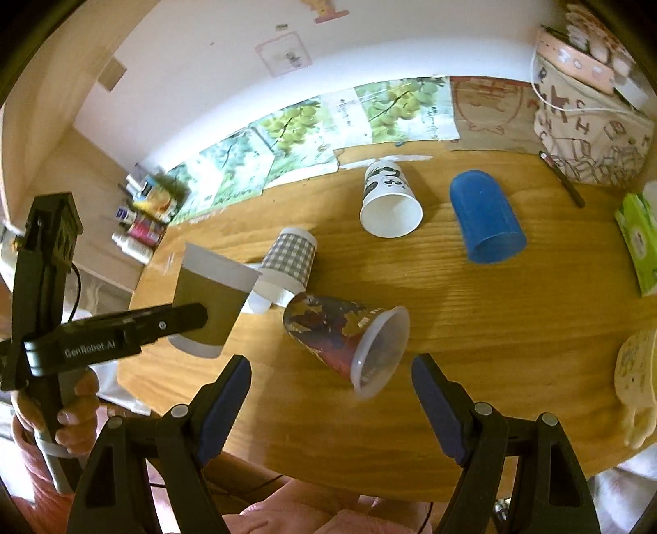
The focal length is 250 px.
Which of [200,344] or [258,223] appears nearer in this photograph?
[200,344]

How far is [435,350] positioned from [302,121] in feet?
1.411

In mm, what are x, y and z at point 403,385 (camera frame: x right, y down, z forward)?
(73, 99, 242)

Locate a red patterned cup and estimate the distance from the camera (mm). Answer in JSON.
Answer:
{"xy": [349, 341], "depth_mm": 201}

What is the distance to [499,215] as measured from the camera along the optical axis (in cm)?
20.5

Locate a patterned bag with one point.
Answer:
(591, 123)

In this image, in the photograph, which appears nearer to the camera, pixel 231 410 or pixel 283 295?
pixel 231 410

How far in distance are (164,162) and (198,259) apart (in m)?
0.531

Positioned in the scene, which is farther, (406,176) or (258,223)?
(258,223)

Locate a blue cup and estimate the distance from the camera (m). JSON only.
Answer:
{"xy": [484, 217], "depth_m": 0.215}

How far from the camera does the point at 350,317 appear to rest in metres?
0.214

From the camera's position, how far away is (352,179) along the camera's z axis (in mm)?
369

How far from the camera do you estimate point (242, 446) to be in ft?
0.916

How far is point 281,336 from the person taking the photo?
0.316m

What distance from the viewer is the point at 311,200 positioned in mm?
383

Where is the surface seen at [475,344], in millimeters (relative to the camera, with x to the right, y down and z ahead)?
(147, 55, 228)

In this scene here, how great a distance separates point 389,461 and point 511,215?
0.282 meters

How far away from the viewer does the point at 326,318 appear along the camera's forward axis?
22.5cm

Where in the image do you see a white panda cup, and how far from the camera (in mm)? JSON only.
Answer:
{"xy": [388, 201], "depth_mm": 263}

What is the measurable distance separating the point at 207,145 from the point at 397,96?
395 millimetres

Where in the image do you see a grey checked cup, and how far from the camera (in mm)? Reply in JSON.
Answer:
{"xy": [289, 263], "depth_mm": 281}

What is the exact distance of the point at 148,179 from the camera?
0.470m
